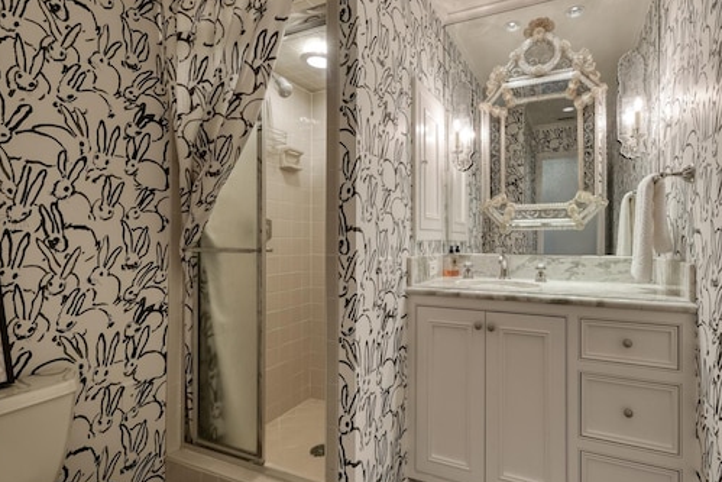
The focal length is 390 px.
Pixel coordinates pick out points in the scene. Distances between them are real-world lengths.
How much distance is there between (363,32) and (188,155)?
898mm

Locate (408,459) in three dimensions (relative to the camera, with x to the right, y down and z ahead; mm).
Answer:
(226, 988, 1775)

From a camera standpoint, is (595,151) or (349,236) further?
(595,151)

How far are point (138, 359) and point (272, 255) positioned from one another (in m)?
1.03

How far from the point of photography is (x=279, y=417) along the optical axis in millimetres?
2587

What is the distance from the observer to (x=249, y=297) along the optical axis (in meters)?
1.82

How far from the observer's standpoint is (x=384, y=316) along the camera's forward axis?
161 cm

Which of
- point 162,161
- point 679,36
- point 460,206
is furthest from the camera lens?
point 460,206

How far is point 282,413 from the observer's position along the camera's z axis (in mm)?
2625

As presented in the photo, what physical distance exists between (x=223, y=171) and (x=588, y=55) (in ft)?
6.36

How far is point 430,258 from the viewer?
2.00 m

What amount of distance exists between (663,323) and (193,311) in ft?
6.36

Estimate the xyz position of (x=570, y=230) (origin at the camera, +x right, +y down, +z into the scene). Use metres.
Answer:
(1.15, -0.06, 2.00)

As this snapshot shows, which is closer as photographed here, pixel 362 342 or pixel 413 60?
pixel 362 342

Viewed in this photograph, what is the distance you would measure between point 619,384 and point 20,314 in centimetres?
209

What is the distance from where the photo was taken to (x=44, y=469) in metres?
1.32

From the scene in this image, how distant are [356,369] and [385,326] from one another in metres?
0.26

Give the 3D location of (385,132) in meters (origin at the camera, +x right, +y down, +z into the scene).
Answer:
(0.11, -0.46, 1.61)

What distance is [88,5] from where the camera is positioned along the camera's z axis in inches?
60.9

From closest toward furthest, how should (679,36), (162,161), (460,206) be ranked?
(679,36) → (162,161) → (460,206)

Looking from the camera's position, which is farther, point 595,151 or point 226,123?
point 595,151

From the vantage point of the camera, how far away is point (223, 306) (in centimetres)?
186

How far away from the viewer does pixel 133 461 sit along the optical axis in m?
1.73
